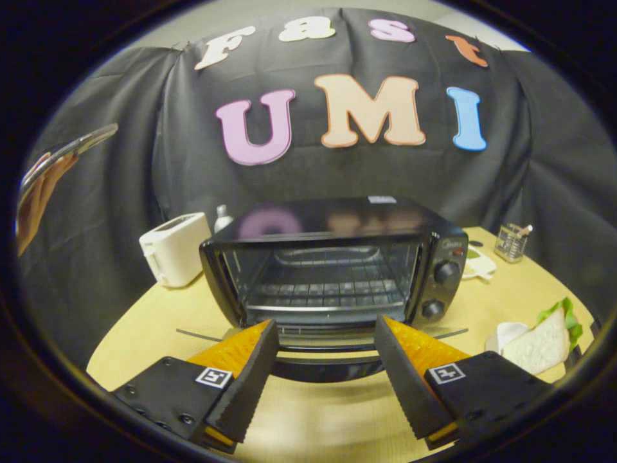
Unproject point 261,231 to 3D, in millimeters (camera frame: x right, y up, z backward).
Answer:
(-58, 1, -254)

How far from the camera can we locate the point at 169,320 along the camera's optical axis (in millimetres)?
328

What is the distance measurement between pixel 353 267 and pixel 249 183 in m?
0.525

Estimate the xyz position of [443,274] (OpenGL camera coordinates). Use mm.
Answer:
(155, -56, -203)

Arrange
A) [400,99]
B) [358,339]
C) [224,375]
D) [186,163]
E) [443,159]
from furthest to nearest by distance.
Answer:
[186,163], [443,159], [400,99], [358,339], [224,375]

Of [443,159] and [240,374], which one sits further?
[443,159]

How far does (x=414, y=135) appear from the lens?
1.888 feet

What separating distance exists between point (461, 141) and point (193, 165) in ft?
3.359

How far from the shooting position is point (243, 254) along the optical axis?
0.301 meters

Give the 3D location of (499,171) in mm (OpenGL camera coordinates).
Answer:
(761, 299, -556)

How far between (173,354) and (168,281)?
25.4cm

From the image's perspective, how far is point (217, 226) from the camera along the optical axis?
0.530 metres

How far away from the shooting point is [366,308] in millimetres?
282

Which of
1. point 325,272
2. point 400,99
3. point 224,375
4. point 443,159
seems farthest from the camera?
point 443,159

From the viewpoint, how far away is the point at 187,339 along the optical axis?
281mm

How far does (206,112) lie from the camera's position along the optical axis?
62.7cm

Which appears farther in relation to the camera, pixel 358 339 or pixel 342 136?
pixel 342 136

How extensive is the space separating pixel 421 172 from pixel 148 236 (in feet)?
2.847

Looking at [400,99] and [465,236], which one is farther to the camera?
[400,99]

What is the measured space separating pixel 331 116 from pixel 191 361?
73.0 cm

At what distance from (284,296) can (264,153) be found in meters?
0.568

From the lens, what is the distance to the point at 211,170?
0.718 metres

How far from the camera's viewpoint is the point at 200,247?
23.1 centimetres
